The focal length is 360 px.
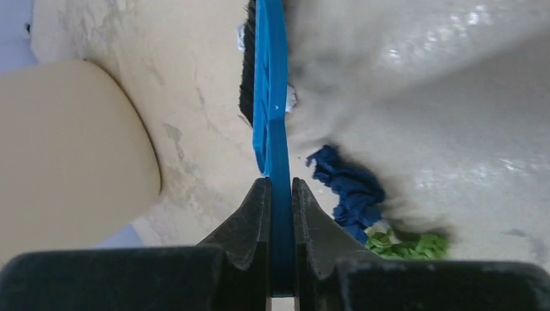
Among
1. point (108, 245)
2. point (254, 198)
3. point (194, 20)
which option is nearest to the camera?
point (254, 198)

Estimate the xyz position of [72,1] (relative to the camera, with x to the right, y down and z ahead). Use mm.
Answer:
(-219, -167, 388)

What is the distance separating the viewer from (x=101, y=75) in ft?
1.271

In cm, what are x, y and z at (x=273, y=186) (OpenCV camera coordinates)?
(0.0, 1.1, 12.9)

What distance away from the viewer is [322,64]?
18.6 centimetres

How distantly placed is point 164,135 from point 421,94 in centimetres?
27.9

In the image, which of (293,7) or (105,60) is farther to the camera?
(105,60)

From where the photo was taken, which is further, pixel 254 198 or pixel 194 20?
pixel 194 20

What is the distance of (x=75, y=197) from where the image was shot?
0.347m

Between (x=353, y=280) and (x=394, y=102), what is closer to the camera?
(x=353, y=280)

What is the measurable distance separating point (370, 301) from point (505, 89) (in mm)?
130

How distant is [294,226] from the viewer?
0.315ft

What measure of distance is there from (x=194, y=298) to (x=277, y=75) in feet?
0.364

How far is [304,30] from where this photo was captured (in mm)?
184

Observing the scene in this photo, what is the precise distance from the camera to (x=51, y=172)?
0.327 m

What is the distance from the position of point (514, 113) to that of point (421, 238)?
8.4 centimetres

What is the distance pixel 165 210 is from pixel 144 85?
18.9cm

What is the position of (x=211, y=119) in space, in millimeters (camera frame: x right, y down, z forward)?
(-50, -30, 291)

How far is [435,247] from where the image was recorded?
0.180 meters

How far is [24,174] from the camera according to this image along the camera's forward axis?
0.314 m

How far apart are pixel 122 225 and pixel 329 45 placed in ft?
1.140

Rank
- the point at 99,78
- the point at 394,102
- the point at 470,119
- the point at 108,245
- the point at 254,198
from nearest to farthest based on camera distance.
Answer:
the point at 254,198 → the point at 470,119 → the point at 394,102 → the point at 99,78 → the point at 108,245

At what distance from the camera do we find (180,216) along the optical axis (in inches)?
17.61
